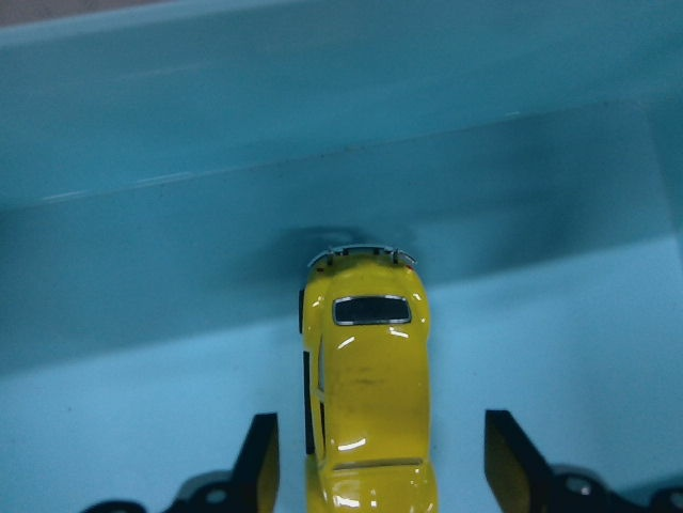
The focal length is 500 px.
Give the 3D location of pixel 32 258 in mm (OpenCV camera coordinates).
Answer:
(-122, 1, 195)

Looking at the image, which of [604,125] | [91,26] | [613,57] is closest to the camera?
[91,26]

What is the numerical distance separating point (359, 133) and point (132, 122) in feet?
0.267

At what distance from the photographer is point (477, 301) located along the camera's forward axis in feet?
0.684

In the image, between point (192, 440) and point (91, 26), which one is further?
point (192, 440)

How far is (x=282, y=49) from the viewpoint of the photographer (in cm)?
11.6

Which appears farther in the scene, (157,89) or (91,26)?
(157,89)

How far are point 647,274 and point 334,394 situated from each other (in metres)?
0.149

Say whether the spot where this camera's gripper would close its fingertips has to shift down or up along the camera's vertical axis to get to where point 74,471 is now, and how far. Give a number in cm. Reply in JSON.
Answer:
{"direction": "down", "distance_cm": 2.6}

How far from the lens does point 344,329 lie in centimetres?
16.5

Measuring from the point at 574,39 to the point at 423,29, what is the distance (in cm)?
5.2

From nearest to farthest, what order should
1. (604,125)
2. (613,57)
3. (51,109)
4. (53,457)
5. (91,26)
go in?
1. (91,26)
2. (51,109)
3. (613,57)
4. (53,457)
5. (604,125)

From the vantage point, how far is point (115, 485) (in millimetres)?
194

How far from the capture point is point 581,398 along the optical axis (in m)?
0.210

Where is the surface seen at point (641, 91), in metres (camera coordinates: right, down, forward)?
(0.125, -0.069, 0.207)

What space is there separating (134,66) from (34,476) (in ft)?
0.554

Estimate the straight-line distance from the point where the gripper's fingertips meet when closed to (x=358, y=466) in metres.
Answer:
0.014

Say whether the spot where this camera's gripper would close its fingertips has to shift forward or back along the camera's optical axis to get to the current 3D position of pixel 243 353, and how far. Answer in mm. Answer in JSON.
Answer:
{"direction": "forward", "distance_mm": 40}

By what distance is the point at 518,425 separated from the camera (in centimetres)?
14.0

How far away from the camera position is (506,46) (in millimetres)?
138

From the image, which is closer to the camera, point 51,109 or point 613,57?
point 51,109

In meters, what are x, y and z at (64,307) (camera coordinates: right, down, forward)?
(-0.110, 0.020, 0.195)

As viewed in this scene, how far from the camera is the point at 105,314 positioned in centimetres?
19.6

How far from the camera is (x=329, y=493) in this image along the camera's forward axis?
0.163 meters

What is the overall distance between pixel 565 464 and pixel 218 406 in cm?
12.9

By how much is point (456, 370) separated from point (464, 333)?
1.6 centimetres

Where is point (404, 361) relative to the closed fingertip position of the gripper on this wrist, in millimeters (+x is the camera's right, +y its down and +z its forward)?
(9, -22, 6)
